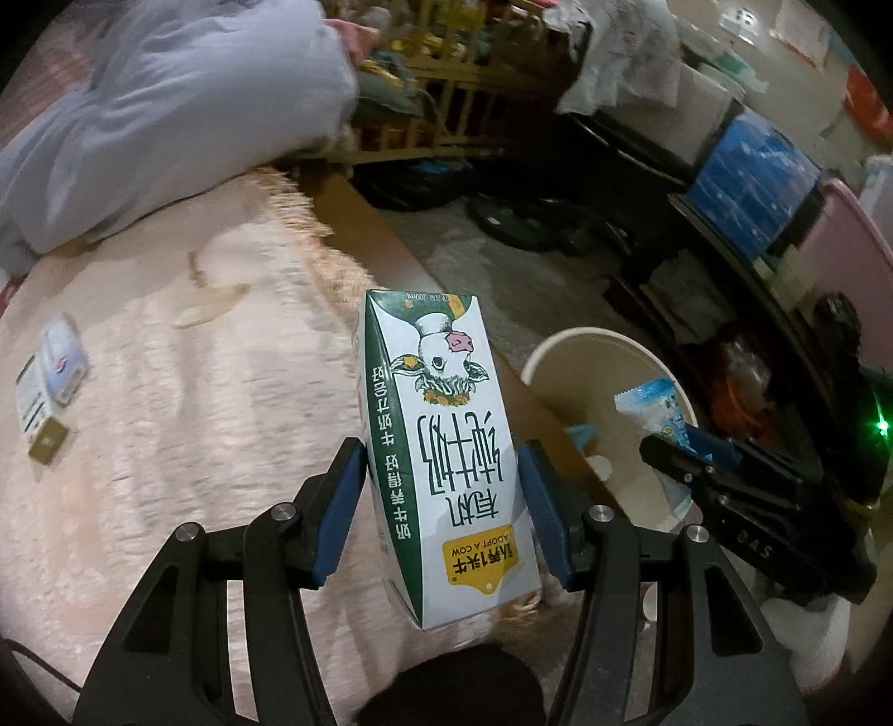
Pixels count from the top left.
(1) need width of the carton at pixel (451, 512)
No need to be exact. Don't use digits.
Solution: five centimetres
(2) depth of the carton at pixel (451, 512)
No need to be exact. Don't use digits.
Solution: ten centimetres
